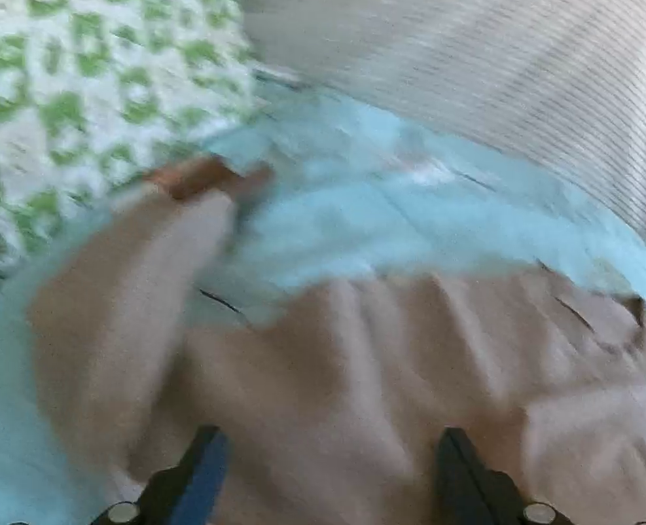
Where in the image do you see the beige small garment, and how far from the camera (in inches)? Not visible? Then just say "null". 353,372, 8 inches
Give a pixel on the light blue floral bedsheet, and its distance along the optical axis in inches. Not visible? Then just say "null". 405,209, 14 inches
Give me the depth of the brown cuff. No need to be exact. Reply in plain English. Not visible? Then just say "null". Roughly 12 inches from the viewpoint.
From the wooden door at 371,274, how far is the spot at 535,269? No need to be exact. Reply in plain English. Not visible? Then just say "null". null
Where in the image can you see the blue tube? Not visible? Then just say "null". null
